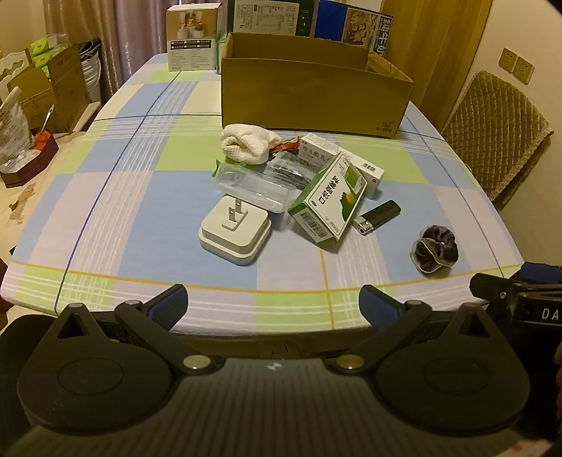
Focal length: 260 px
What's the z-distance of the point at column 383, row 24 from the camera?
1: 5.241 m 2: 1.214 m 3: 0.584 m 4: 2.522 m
3
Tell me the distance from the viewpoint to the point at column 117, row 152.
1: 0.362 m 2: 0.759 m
1
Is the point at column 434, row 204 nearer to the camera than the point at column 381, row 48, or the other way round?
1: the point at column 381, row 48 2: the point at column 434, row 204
2
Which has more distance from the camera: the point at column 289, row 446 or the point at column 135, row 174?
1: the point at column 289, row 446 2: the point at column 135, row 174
2
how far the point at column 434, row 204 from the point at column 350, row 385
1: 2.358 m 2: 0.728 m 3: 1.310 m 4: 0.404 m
4
